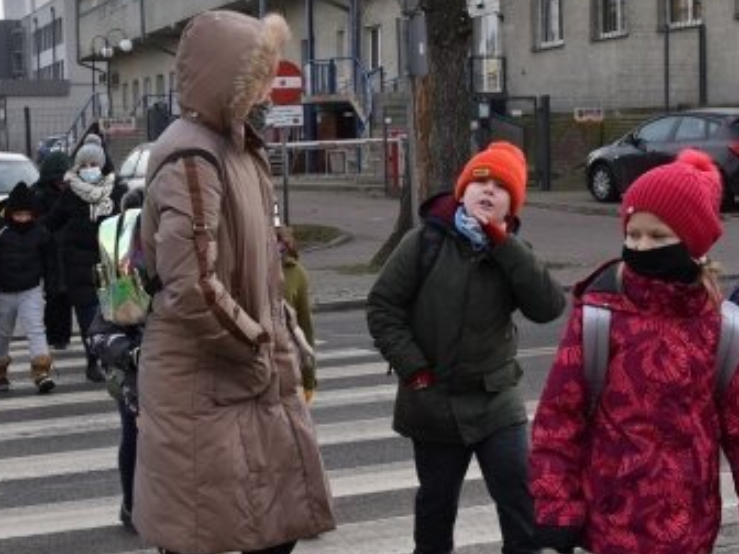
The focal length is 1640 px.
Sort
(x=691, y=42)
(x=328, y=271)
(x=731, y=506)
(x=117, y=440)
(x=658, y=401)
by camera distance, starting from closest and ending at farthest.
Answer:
(x=658, y=401) < (x=731, y=506) < (x=117, y=440) < (x=328, y=271) < (x=691, y=42)

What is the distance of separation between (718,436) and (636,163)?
22913mm

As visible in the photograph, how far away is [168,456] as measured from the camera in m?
4.60

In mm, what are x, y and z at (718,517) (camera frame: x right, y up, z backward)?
(865, -598, -4071)

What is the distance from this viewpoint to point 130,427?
22.4ft

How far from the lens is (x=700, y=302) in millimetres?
4011

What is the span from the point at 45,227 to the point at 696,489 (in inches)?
330

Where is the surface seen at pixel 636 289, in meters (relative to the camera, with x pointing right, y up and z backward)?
(0.66, -0.03, -4.04)

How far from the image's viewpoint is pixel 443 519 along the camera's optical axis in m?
5.82

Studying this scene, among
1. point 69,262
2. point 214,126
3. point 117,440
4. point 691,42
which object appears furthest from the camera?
point 691,42

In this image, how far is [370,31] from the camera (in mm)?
45768

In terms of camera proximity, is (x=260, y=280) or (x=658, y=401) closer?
(x=658, y=401)

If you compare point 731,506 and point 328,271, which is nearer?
point 731,506

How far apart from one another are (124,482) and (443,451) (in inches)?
84.4

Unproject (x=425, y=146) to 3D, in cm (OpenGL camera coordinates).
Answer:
(63, 148, -1856)

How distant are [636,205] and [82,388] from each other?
8319 millimetres

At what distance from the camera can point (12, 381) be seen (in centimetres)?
1237

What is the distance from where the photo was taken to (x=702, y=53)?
31.1 metres

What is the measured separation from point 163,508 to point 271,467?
326 millimetres

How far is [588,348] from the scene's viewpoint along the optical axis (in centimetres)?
406

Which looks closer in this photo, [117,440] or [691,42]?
[117,440]

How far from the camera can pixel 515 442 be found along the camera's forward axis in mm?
5771

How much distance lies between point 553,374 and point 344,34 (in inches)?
1743
